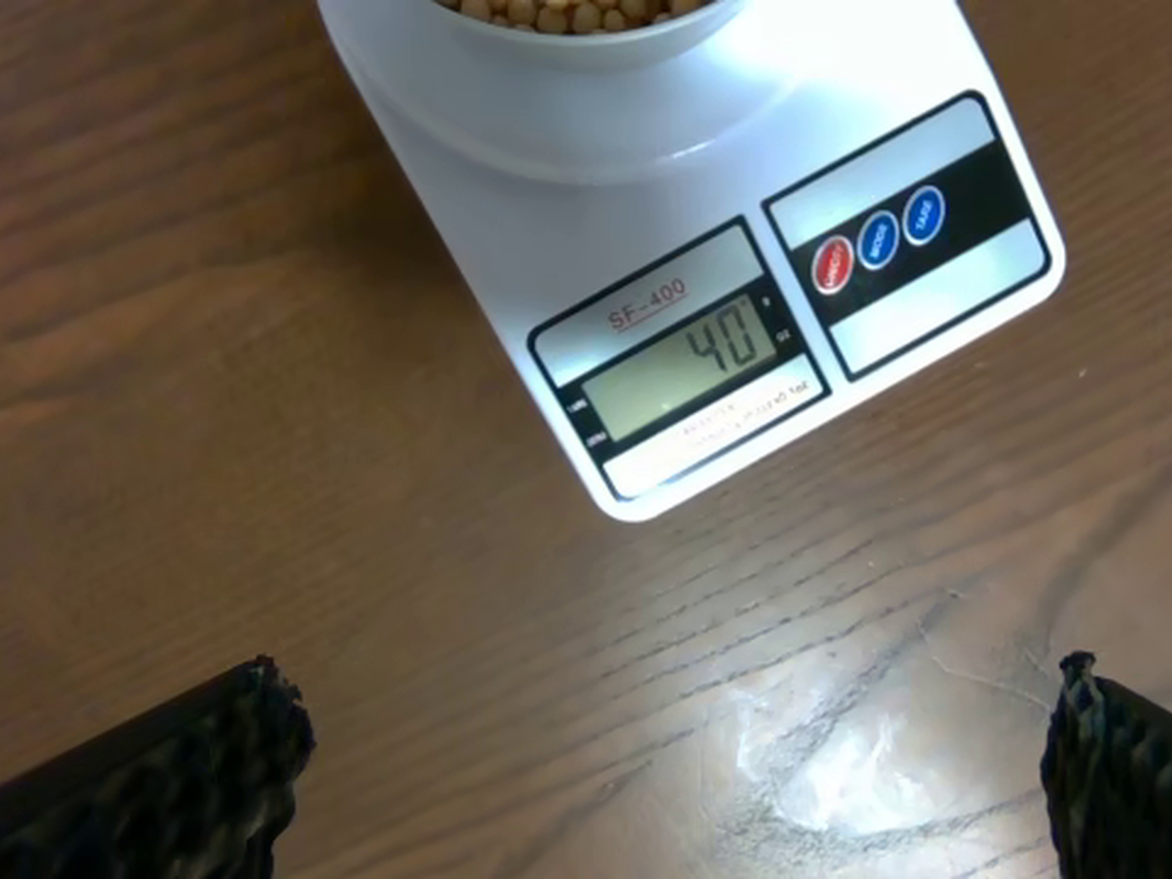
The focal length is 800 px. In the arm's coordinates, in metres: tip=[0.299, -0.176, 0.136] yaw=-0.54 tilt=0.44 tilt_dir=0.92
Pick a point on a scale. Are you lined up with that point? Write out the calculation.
Scale: at (701, 245)
Spot straight below the gripper: (656, 542)
Gap right in the picture ≈ 0.012 m
Gap up in the picture ≈ 0.084 m
Picture right, in the arm's axes = (cos(yaw), sin(yaw)) = (cos(-0.54), sin(-0.54)) = (0.858, -0.514)
Picture up, in the arm's axes = (-sin(yaw), cos(yaw)) = (0.514, 0.858)
Move = gap right × picture right + gap up × picture up = 0.012 × (0.858, -0.514) + 0.084 × (0.514, 0.858) = (0.053, 0.066) m
Goal = tip + move = (0.299, -0.176) + (0.053, 0.066) = (0.352, -0.110) m
Distance to move = √(0.053² + 0.066²) = 0.085 m
Lined up (within 0.02 m)? 0.085 ≥ 0.02, so no
